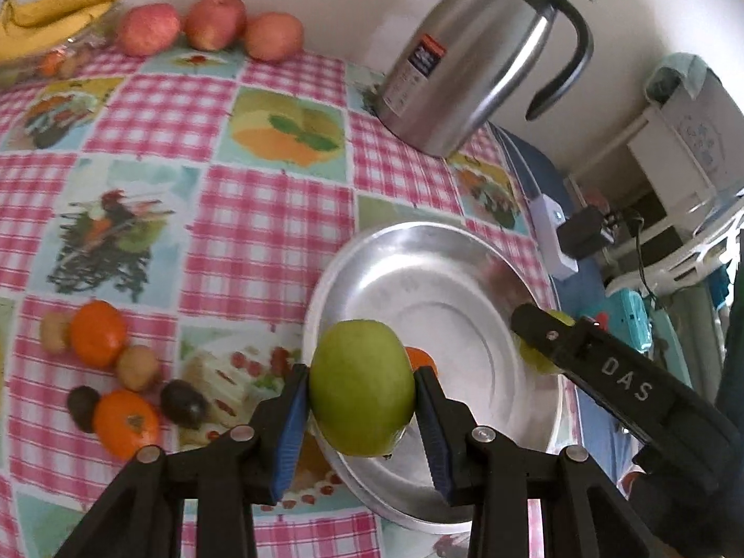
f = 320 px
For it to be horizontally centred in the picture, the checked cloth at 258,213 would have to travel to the right.
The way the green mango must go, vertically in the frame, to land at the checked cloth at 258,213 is up.
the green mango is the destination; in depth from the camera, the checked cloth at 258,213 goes closer
